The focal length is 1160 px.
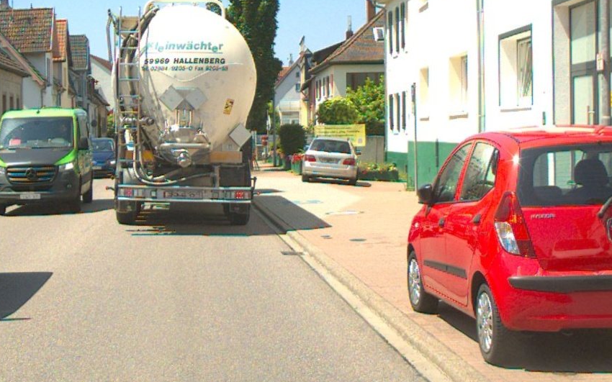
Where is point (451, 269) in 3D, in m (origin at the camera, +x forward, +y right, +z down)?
(8.95, 1.08, 0.56)

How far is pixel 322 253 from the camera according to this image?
15.8 metres

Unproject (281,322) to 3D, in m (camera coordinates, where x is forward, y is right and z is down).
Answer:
(10.23, -0.22, 1.09)

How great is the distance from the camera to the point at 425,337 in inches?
362

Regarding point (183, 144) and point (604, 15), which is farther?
point (183, 144)

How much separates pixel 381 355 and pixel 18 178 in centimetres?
1826

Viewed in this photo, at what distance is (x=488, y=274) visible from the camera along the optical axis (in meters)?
8.29

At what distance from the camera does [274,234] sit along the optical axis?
19.9m

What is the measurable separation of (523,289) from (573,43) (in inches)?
450

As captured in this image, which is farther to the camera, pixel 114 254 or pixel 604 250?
pixel 114 254

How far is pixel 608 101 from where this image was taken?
14616 mm

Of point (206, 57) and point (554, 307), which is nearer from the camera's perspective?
point (554, 307)

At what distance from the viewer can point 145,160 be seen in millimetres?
19528

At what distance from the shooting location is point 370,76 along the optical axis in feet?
260

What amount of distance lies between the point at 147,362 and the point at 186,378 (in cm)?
59

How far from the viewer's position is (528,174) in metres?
9.81

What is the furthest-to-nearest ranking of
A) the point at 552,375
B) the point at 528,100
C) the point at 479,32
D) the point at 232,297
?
the point at 479,32 → the point at 528,100 → the point at 232,297 → the point at 552,375

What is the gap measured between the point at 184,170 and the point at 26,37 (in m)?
52.5

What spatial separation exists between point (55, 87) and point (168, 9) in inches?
2169

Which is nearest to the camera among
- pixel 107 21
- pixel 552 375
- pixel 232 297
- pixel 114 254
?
pixel 552 375

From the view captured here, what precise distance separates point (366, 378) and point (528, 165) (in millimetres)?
2816

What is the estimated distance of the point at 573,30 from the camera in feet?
60.9

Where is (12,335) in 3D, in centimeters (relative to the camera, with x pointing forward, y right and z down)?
(916, -234, 111)
